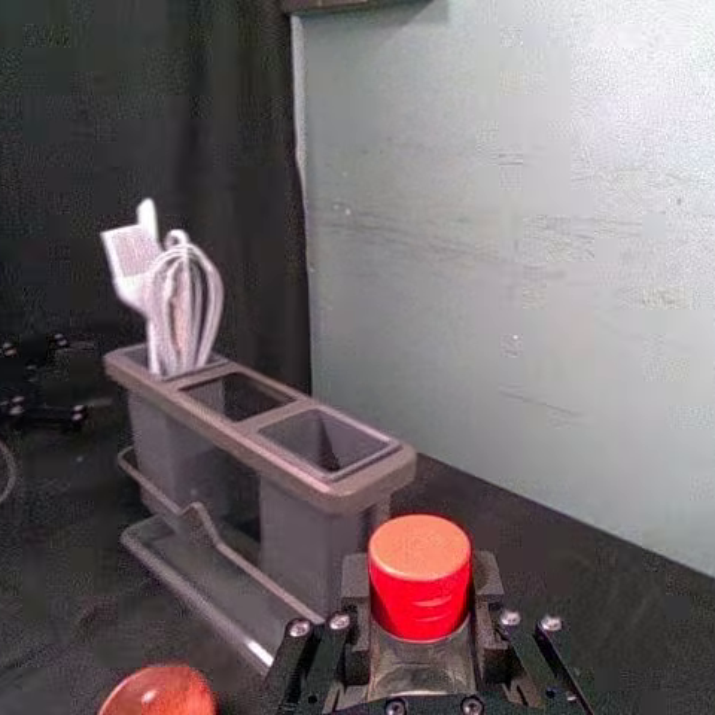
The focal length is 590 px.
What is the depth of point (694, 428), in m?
0.73
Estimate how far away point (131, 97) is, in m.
0.84
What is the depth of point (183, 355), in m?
0.38
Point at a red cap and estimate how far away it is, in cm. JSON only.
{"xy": [420, 554], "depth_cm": 13.4}
